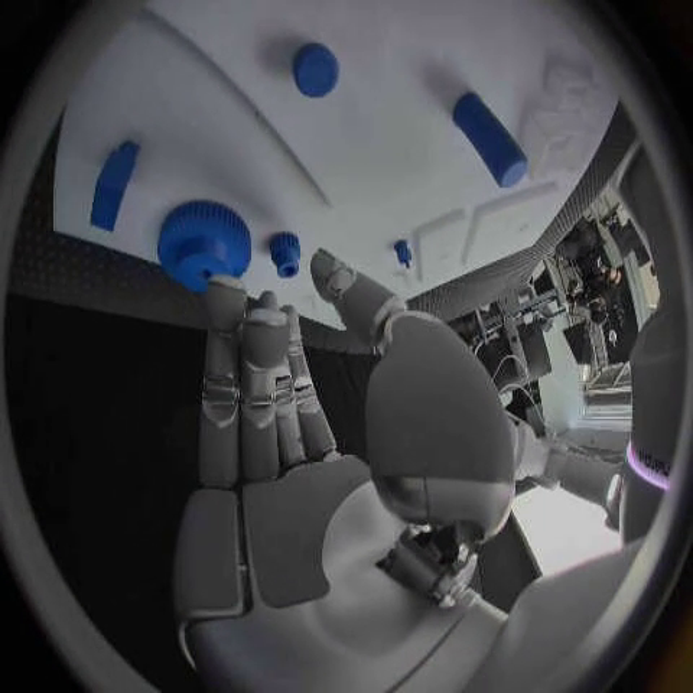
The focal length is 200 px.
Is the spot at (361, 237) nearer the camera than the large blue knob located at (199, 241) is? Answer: No.
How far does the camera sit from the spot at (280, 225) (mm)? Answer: 116 mm from the camera.
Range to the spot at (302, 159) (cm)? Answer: The spot at (302, 159) sits about 7.5 cm away.
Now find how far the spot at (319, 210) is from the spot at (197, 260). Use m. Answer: 0.078 m or so.
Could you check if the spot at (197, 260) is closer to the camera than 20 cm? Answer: Yes.
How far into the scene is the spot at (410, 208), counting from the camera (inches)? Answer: 5.1 in.
